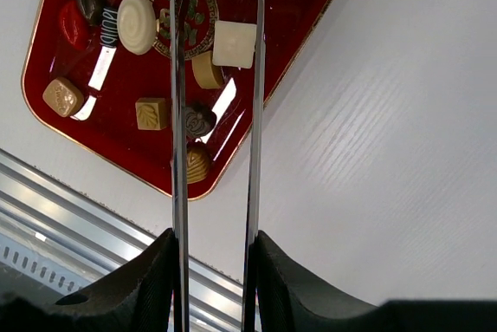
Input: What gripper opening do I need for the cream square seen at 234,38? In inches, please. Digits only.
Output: 1.1
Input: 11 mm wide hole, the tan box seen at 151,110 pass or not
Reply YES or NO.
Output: NO
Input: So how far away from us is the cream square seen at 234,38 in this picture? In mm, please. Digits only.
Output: 219
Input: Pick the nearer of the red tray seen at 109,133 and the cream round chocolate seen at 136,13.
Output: cream round chocolate
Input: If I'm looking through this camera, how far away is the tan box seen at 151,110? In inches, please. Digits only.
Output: 9.8
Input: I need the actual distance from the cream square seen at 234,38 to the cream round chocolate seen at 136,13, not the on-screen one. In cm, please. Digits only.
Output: 6.9
